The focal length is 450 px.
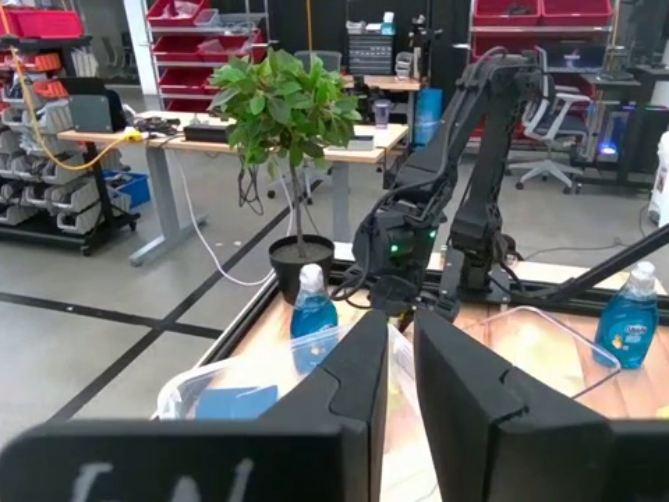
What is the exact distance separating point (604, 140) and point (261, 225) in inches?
113.31

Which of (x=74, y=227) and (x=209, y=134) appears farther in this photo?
(x=74, y=227)

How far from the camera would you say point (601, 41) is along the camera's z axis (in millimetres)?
3629

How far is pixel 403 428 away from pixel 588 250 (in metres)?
2.703

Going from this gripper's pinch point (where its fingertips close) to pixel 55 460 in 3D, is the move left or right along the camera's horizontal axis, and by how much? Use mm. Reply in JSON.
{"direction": "left", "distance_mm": 39}

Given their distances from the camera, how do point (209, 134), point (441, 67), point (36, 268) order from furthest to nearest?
1. point (441, 67)
2. point (36, 268)
3. point (209, 134)

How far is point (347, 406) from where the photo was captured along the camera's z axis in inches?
2.45

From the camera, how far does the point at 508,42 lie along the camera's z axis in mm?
4034

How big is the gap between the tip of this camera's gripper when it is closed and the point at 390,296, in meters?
0.510

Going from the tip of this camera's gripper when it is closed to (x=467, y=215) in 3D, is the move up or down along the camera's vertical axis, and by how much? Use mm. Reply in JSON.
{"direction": "up", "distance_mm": 81}

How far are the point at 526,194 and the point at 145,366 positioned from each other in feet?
10.167

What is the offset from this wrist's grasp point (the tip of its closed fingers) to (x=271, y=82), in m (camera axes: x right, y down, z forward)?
(-0.104, -0.254, 0.526)

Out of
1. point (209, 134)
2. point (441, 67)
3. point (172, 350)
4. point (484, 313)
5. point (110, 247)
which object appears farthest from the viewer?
point (441, 67)

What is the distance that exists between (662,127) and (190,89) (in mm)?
4554

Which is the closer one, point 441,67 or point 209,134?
point 209,134

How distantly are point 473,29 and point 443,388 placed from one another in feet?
15.325

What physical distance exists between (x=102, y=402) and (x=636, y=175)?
158.76 inches

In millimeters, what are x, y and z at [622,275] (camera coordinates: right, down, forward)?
(549, 46, 823)

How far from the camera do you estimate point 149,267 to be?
9.195ft

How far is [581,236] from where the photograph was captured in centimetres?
294.4

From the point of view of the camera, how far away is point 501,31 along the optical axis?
3.987 metres

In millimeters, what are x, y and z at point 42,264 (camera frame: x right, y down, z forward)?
(-1797, 82, 2877)

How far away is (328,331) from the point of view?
0.503 m

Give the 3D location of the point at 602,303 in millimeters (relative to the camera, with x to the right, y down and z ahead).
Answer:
(469, 91, 757)

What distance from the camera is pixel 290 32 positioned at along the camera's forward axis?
4678 mm

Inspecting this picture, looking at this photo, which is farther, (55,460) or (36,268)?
(36,268)

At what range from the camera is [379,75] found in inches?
182.31
